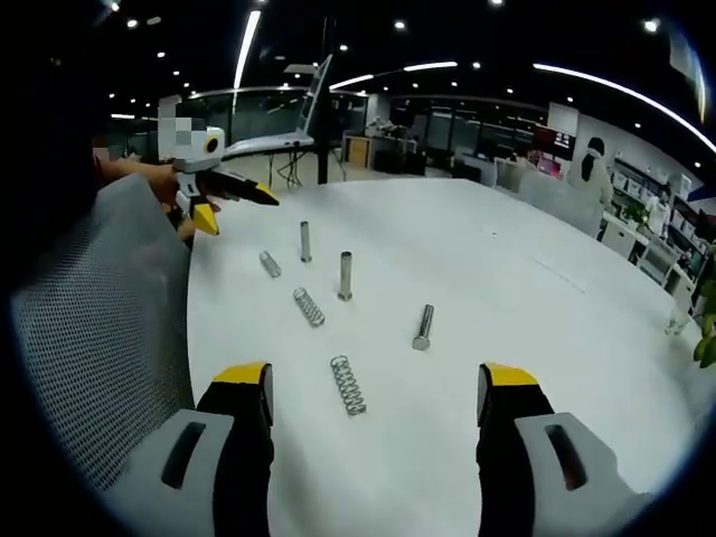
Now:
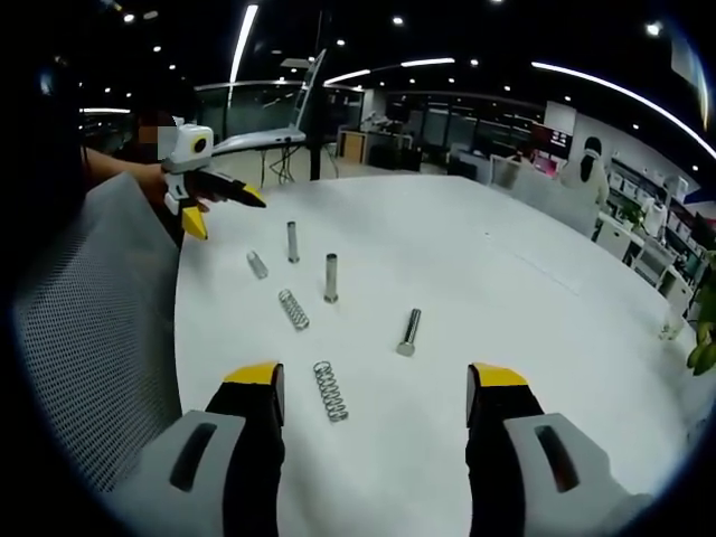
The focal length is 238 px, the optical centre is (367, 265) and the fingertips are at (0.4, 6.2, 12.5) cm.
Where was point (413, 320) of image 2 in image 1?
[427, 315]
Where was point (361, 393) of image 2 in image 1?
[379, 388]
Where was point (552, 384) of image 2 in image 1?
[560, 380]
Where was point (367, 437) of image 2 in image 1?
[381, 433]
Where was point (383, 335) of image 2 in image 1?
[397, 330]
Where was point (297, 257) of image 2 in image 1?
[309, 257]
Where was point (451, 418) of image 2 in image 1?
[461, 416]
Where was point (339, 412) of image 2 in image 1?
[357, 405]
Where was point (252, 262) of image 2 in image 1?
[264, 261]
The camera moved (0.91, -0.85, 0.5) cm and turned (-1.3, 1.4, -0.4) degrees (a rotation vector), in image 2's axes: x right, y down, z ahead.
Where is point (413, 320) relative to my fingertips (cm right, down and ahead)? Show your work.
In image 1: (427, 315)
Lens distortion: too large to triangulate
Depth by eye ≈ 24.5 cm
Right of the camera ≈ 4.9 cm
Down from the camera ≈ 5.8 cm
Offset = (right, down, depth) − fingertips = (4.9, 5.8, 24.5) − (0.4, 6.2, 12.5) = (4.5, -0.4, 12.0) cm
Would closing now pinch that exact spot? no
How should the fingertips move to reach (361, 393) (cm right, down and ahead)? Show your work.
In image 1: (379, 388)
Lens distortion: too large to triangulate
Depth by eye ≈ 17.7 cm
Right of the camera ≈ -0.5 cm
Down from the camera ≈ 10.6 cm
Offset = (right, down, depth) − fingertips = (-0.5, 10.6, 17.7) − (0.4, 6.2, 12.5) = (-0.9, 4.4, 5.2) cm
Would closing now pinch that exact spot? no
